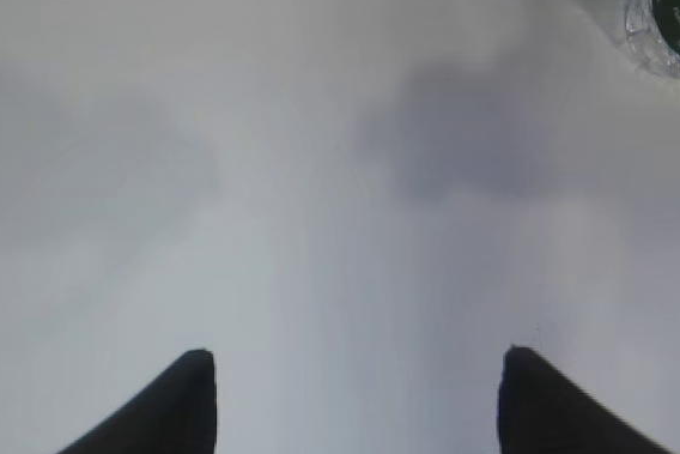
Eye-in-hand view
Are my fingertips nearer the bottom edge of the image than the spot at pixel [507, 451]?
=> No.
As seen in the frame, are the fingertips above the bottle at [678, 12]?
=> No.
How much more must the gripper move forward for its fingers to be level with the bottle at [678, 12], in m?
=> Estimated 0.167 m.
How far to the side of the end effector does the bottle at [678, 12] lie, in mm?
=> Roughly 136 mm to the right.
